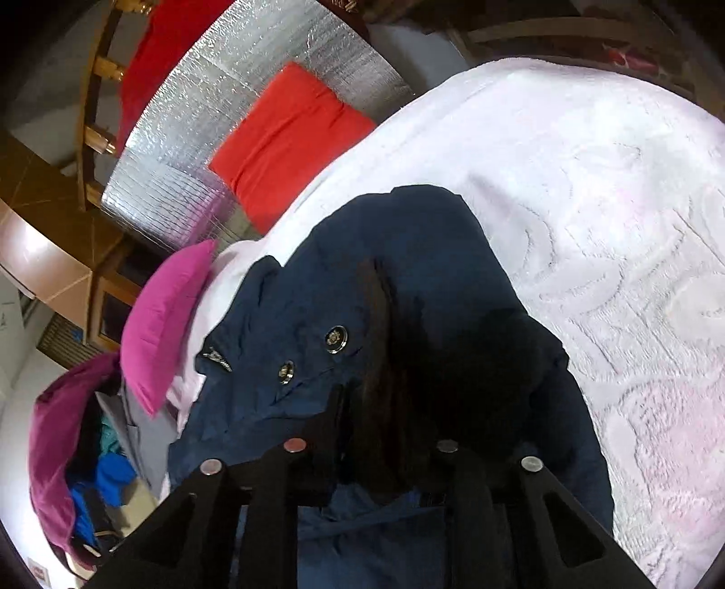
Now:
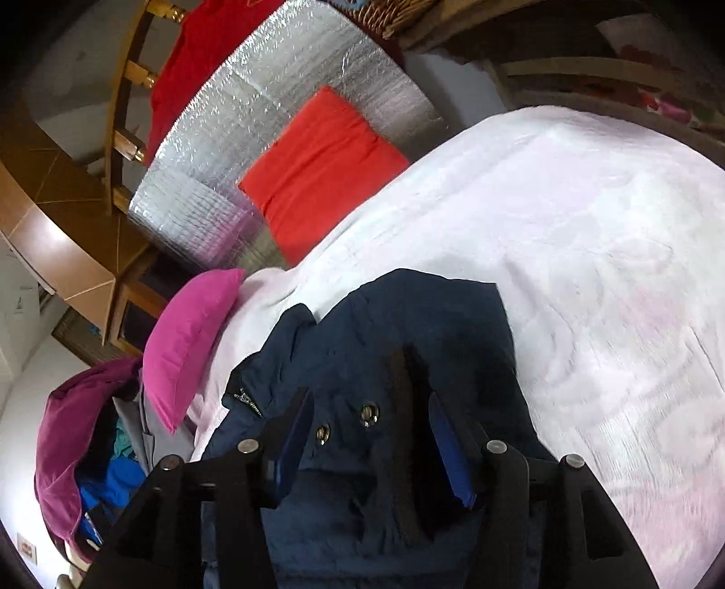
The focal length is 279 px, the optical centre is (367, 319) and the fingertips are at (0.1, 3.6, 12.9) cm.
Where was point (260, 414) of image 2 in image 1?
[230, 370]
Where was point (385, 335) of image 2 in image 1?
[352, 255]
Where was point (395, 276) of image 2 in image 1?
[359, 201]
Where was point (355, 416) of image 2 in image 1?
[320, 344]
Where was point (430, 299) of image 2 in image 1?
[396, 214]
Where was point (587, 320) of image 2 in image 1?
[562, 213]
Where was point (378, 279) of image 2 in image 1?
[342, 207]
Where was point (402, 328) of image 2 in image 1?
[370, 245]
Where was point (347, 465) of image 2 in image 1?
[315, 402]
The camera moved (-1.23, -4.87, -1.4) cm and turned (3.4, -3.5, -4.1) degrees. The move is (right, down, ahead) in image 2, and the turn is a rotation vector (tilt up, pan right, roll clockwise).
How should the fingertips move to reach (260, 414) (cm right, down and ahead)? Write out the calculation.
In image 1: (230, 370)
Lens distortion: too large to triangulate
Depth: about 30.9 cm
Right of the camera: about -13.1 cm
Down from the camera: about 11.7 cm
From the fingertips = (right, down, depth) - fingertips = (-13.1, 11.7, 30.9) - (0.1, 3.6, 12.9) = (-13.2, 8.1, 18.0) cm
Would closing now pinch that exact spot? no
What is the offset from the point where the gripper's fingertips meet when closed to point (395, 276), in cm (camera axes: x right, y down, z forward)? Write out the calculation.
In image 1: (359, 201)
Lens distortion: too large to triangulate
Depth: about 23.9 cm
Right of the camera = (x - centre x) * depth / focal length = (395 - 367) * 23.9 / 279 = 2.4 cm
Down from the camera = (y - centre y) * depth / focal length = (276 - 319) * 23.9 / 279 = -3.7 cm
From the fingertips = (right, down, depth) - fingertips = (2.4, -3.7, 23.9) - (0.1, 3.6, 12.9) = (2.3, -7.3, 11.0) cm
Would closing now pinch that exact spot? no
